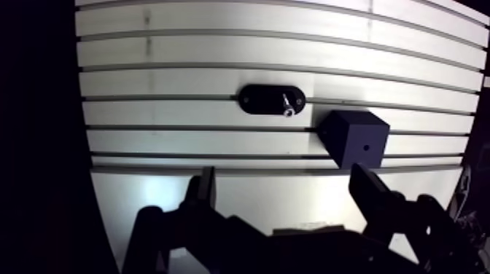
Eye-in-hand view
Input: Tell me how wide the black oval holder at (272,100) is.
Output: 4.5 cm
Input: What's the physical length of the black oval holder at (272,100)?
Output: 10.7 cm
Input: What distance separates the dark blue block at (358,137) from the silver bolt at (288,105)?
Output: 11.5 cm
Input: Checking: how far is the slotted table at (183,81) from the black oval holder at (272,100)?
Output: 13.6 cm
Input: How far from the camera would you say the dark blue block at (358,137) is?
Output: 38.4 cm
